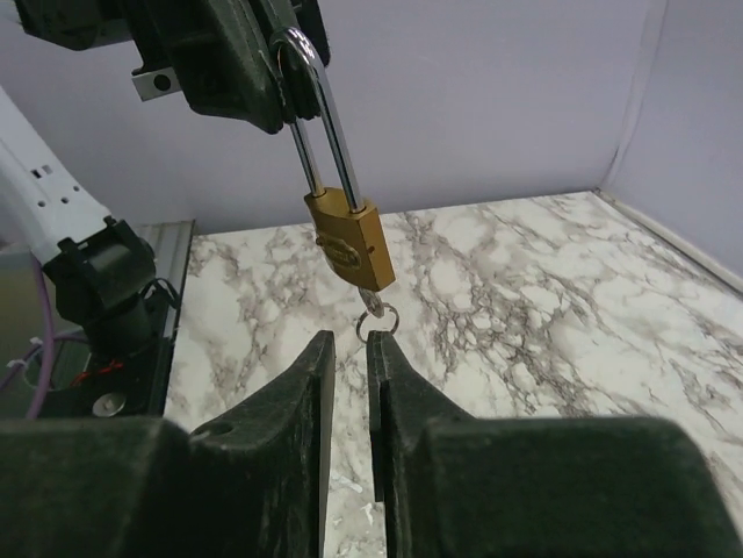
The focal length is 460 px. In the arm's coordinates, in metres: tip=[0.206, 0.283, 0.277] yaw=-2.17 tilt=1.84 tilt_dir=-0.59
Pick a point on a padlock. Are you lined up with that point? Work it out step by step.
Padlock: at (346, 221)
Spot straight below the gripper: (352, 337)
Offset right in the image ≈ -0.001 m
Offset up in the image ≈ 0.004 m
Image right, in the arm's axes = (cos(yaw), sin(yaw)) = (cos(-2.17), sin(-2.17)) = (-0.564, -0.826)
Image up, in the arm's axes = (-sin(yaw), cos(yaw)) = (0.826, -0.564)
Move = offset right * image right + offset up * image up = -0.001 * (-0.564, -0.826) + 0.004 * (0.826, -0.564) = (0.004, -0.001) m
Goal = tip + move = (0.206, 0.283) + (0.004, -0.001) = (0.210, 0.282) m
Length of the move = sqrt(0.004^2 + (-0.001)^2) = 0.004 m
Lined up (within 0.02 m)? 0.004 < 0.02, so yes
